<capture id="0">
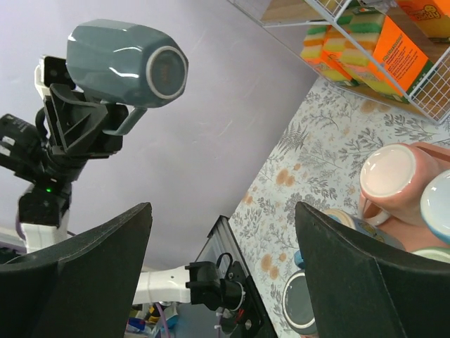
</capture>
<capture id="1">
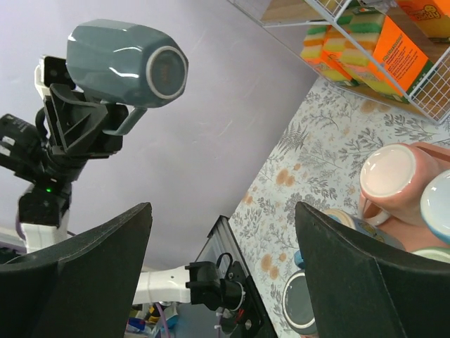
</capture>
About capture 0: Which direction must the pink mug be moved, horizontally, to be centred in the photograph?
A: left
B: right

A: left

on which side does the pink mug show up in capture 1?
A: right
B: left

A: right

